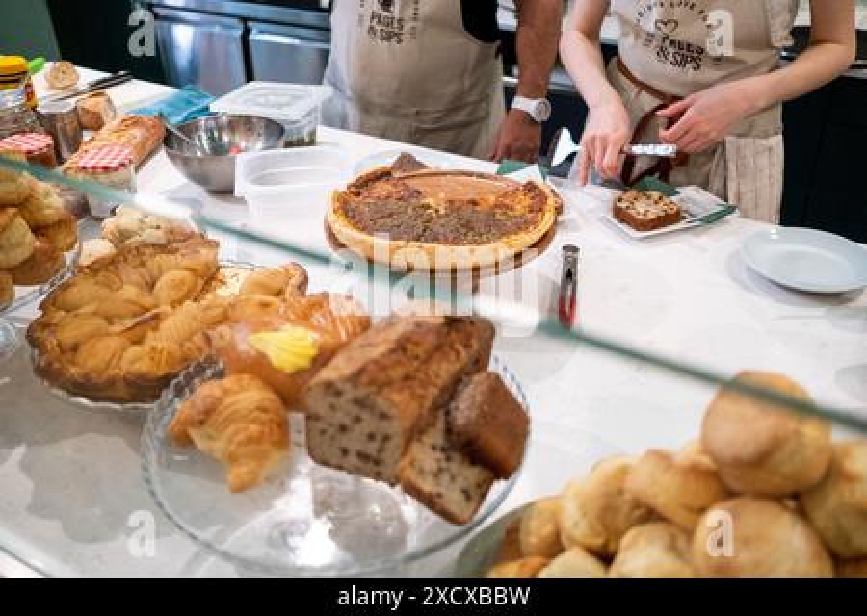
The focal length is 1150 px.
(1) How far is the quiche at (440,218) from me, looking through this camera?
A: 2.70 m
B: 12.43 m
C: 5.79 m
D: 1.26 m
Solution: D
(2) Figure out the length of the quiche at (440,218).
A: 0.25 m
B: 0.18 m
Solution: A
